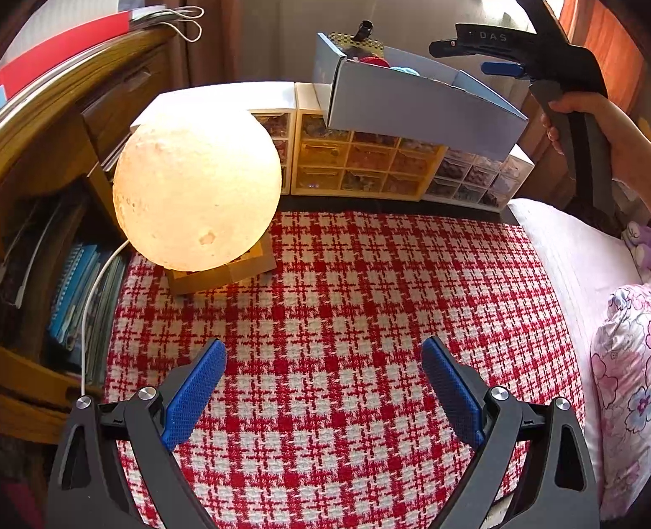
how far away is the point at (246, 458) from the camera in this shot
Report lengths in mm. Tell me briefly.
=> 148 millimetres, roughly.
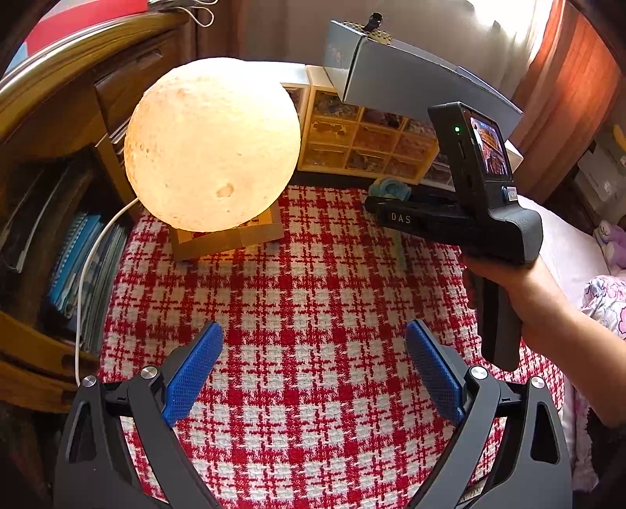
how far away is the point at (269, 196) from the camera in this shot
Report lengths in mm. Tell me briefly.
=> 141 millimetres, roughly.
